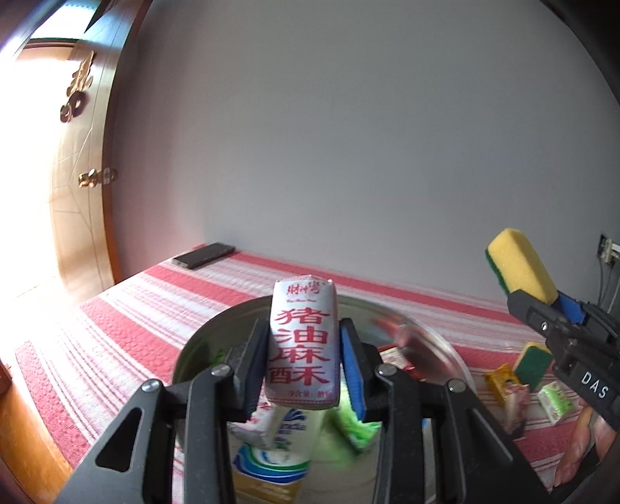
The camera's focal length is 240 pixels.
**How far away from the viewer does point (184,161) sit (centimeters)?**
Somewhere near 57.6 centimeters.

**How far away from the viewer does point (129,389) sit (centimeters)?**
Somewhere near 17.7 centimeters.

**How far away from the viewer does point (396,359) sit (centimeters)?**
Somewhere near 23.0 centimeters.

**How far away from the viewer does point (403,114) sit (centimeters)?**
Somewhere near 39.4 centimeters.

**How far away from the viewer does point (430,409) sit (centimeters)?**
Somewhere near 6.1 centimeters.

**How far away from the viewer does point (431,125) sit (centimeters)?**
Somewhere near 38.4 centimeters.

